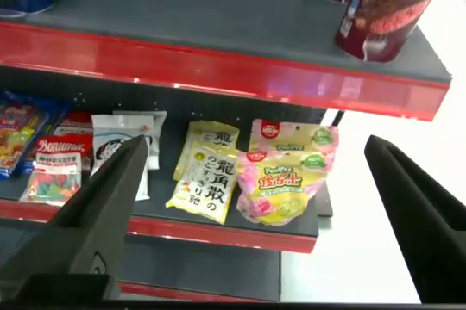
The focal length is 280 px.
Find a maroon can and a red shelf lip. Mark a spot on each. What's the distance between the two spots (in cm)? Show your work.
Maroon can: pixel (378, 22), depth: about 25.6 cm
Red shelf lip: pixel (28, 46), depth: about 27.6 cm
Gap across the image: about 33.4 cm
Depth gap = 27.6 - 25.6 = 2.0 cm
Distance = sqrt(gap across the image^2 + depth gap^2) = sqrt(33.4^2 + 2.0^2) = 33.5 cm
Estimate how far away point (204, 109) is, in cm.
76.3
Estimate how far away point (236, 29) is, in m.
0.299
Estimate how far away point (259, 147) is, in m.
0.538
